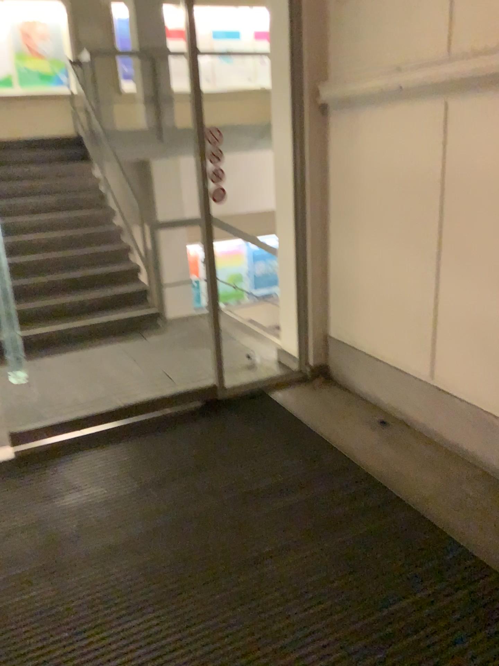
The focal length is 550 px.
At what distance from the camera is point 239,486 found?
2660 mm

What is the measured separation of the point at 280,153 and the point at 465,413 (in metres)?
1.89

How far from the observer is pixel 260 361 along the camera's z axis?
4102 millimetres

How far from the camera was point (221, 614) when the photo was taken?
1929 millimetres

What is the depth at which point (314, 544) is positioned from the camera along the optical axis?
224 centimetres

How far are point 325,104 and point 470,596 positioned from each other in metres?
2.64

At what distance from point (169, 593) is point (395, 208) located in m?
2.10

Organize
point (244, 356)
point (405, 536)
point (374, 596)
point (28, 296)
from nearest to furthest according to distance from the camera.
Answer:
point (374, 596) < point (405, 536) < point (244, 356) < point (28, 296)

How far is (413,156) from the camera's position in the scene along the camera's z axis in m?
2.70

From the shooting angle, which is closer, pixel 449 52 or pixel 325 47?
pixel 449 52

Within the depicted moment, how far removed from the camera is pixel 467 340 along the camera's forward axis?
261 cm

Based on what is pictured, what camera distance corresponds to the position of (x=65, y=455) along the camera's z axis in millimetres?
3043

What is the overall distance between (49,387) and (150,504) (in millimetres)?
1615

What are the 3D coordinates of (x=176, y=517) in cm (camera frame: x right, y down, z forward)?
(-32, 86, 246)

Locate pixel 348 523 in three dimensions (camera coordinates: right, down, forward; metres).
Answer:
(0.42, 0.84, 2.35)

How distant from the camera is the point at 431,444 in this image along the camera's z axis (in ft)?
9.59

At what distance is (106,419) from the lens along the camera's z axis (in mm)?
3453

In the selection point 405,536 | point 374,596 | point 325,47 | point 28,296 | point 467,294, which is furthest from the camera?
point 28,296

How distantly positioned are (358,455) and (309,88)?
2110 mm

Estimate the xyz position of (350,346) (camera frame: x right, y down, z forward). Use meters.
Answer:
(0.65, 0.13, 3.53)

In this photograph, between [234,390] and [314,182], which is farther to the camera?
[234,390]

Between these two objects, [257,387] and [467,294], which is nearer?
[467,294]

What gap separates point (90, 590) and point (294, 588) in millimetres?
760
